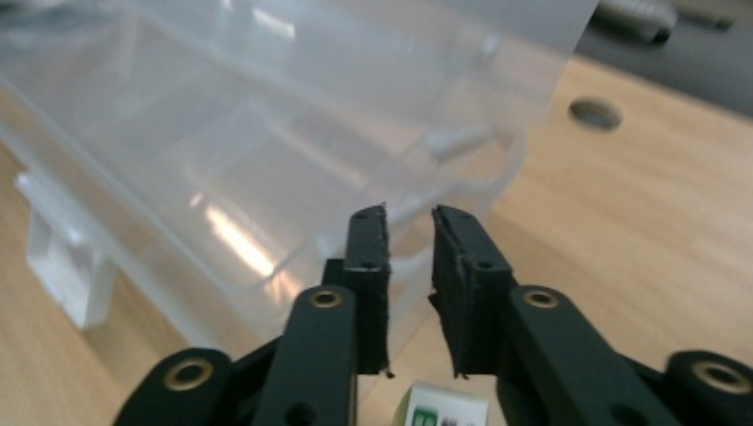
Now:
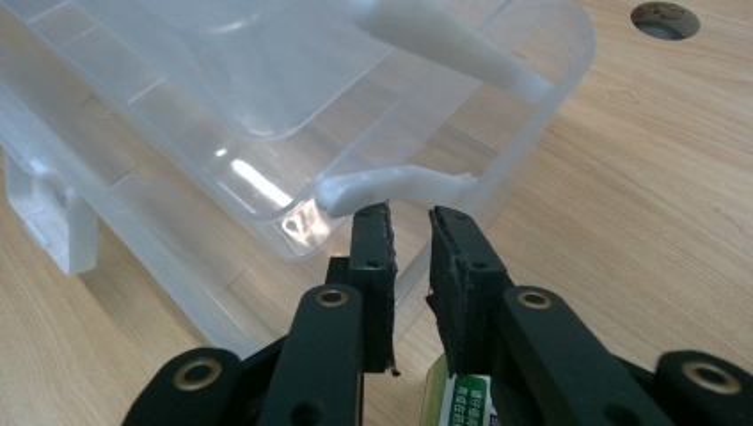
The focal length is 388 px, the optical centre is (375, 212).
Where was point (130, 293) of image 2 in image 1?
[126, 343]
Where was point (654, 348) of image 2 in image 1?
hidden
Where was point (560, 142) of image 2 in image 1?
[510, 215]
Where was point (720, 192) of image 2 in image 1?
[637, 261]
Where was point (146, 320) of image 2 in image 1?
[140, 368]
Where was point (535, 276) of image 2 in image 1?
hidden
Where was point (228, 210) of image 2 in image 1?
[221, 267]
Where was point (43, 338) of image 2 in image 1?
[39, 386]
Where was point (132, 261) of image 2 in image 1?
[129, 313]
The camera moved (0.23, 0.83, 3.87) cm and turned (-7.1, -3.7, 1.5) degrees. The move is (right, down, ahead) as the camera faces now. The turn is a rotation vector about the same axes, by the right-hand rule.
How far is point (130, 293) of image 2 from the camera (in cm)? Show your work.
In image 1: (126, 343)
Lens distortion: small
Without the rotation = (126, 343) rotated by (7.1, 3.7, -1.5) degrees = (170, 293)
Shift in x = 170 - 130 = 40 px
Pixels from centre = 170 - 375 = -205 px
Depth = (focal length · move right - pixels from centre · move ahead) / shift = (388 · 0.23 - (-205) · 3.87) / 40 = (89.24 - (-793.35)) / 40 = 882.59 / 40 = 22.1 cm
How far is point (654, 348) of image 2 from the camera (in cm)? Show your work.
In image 1: hidden, so can't triangulate
Estimated depth ≈ 18.9 cm
